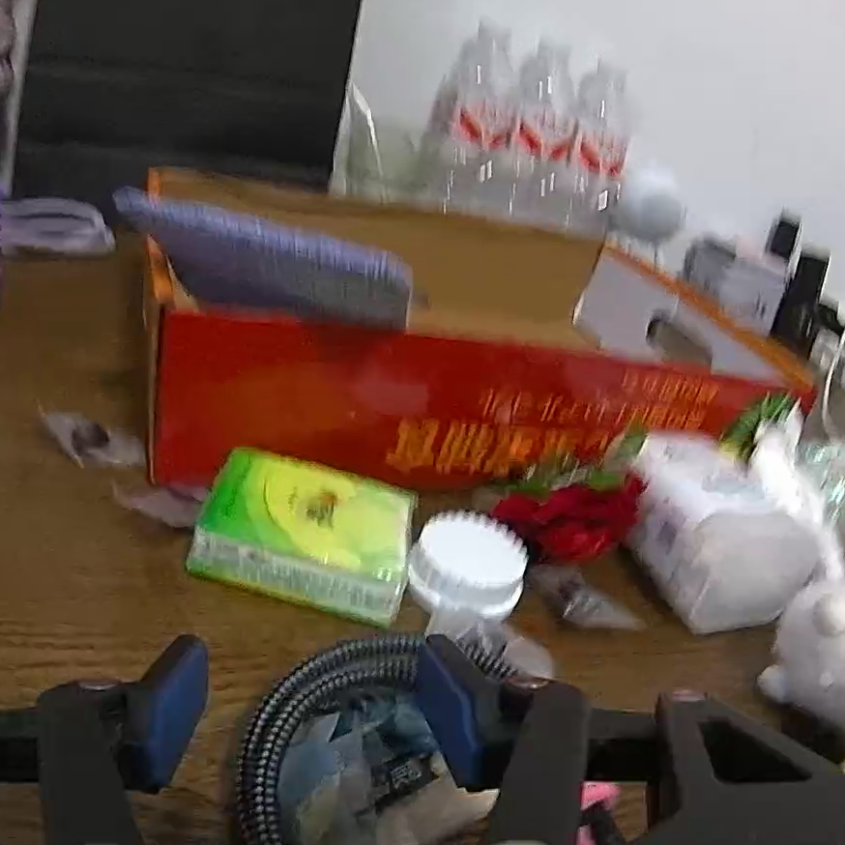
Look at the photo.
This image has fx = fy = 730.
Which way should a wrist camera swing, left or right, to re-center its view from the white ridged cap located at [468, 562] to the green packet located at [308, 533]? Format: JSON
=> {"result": "left"}
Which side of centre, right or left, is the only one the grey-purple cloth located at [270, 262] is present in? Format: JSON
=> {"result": "left"}
